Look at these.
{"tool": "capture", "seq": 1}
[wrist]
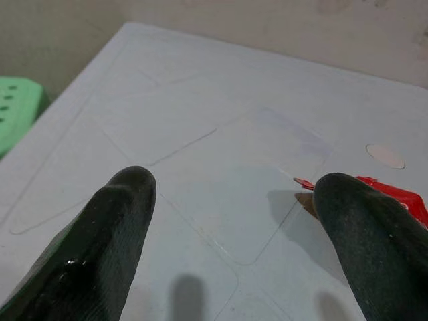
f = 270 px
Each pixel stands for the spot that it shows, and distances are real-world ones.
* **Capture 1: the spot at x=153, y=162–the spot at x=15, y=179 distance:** 9.7 centimeters
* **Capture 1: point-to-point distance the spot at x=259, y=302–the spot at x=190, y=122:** 19.5 centimeters
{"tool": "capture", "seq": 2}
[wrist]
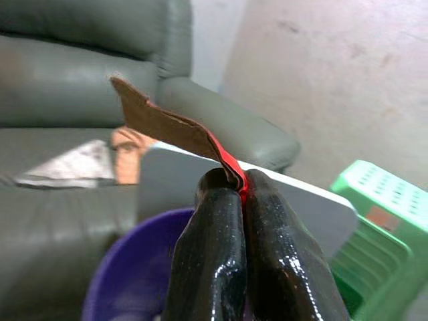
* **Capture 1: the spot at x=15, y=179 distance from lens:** 18.7 centimeters
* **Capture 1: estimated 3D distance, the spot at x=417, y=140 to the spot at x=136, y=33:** 53.0 centimeters
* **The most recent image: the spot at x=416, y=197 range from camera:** 68.2 centimeters
